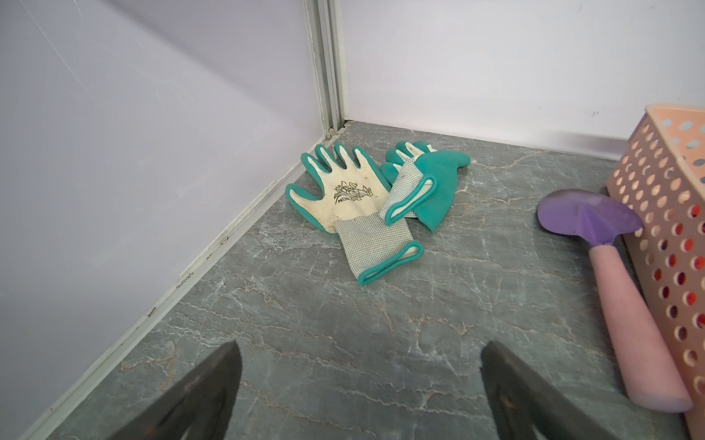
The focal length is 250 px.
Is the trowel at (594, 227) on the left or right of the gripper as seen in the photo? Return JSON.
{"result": "right"}

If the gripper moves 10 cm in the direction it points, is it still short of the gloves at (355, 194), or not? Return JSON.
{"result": true}

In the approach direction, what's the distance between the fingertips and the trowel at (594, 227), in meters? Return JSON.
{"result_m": 0.125}

